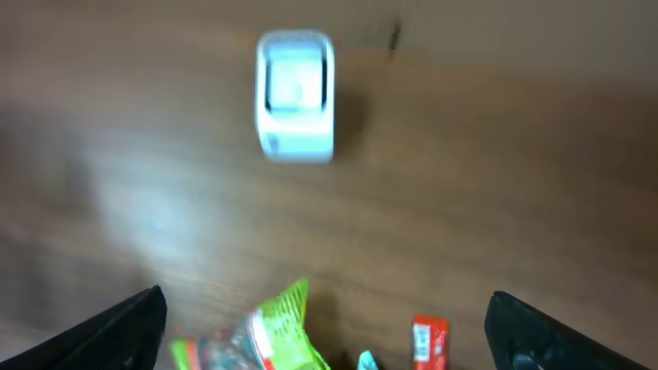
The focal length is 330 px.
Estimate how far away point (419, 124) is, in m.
0.437
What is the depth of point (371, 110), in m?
0.448
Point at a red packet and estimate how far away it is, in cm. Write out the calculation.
Pixel: (430, 325)
Edges: (413, 342), (447, 342)
Size in the image = 447 - 413 = 34 px
Physical size ≈ 3.4 cm
Depth = focal length · physical size / size in the image = 330 · 3.4 / 34 = 33.0 cm
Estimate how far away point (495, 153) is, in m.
0.419
